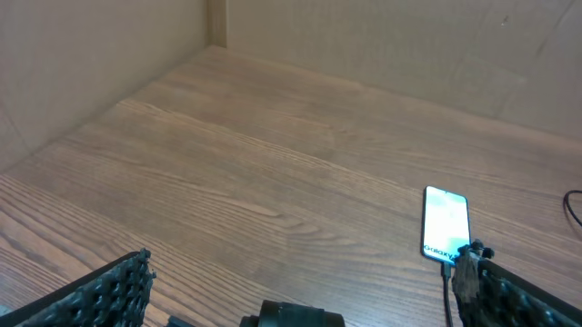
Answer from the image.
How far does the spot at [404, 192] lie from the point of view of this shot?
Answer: Approximately 0.556 metres.
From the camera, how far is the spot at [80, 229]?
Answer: Approximately 0.436 metres.
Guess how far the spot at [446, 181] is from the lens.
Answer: Approximately 0.589 metres.
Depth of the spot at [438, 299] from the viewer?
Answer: Approximately 0.410 metres.
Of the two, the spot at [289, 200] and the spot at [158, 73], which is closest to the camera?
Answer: The spot at [289, 200].
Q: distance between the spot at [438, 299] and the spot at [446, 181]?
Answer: Approximately 0.258 metres.
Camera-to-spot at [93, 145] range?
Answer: Approximately 0.565 metres.
